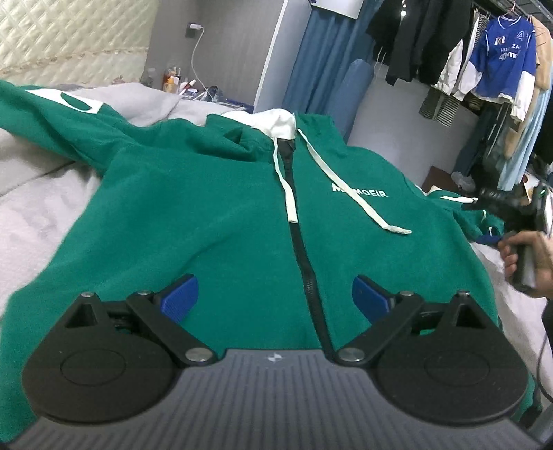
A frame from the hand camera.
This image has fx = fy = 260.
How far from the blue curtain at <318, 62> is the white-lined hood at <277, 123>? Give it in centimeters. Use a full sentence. Measured point to point, the white-lined hood at <277, 123> and the blue curtain at <318, 62> are 178.3 cm apart.
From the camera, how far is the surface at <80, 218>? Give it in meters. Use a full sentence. In camera coordinates, the surface at <80, 218> has a depth of 0.199 m.
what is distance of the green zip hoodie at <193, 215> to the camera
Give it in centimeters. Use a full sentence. In this image, the depth of the green zip hoodie at <193, 215> is roughly 27.1 cm.
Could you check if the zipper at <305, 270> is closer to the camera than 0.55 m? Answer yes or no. Yes.
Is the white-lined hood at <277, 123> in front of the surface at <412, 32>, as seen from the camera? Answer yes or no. Yes.
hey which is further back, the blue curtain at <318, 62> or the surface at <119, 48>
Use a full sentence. In terms of distance to the camera, between the blue curtain at <318, 62> and the surface at <119, 48> the larger belongs to the blue curtain at <318, 62>.
